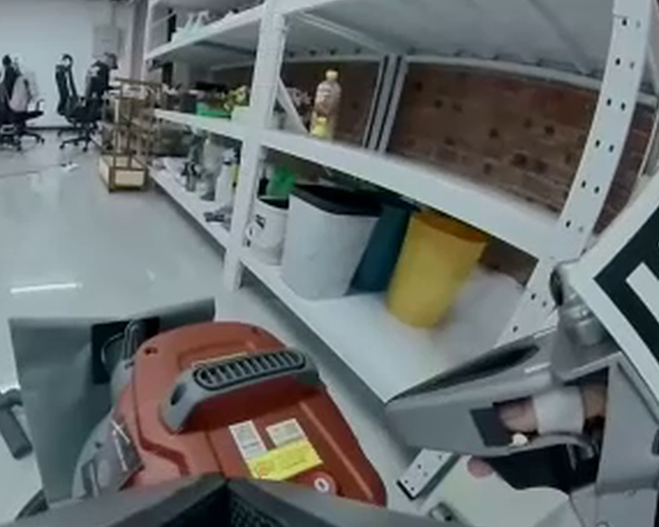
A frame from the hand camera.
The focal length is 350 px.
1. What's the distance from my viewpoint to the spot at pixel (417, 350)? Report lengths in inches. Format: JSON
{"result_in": 36.2}
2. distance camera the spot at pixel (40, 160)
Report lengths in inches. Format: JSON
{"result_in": 106.5}
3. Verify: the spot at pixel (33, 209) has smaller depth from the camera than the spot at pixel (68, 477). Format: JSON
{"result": false}
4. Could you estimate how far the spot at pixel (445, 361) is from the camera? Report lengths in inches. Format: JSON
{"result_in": 35.9}
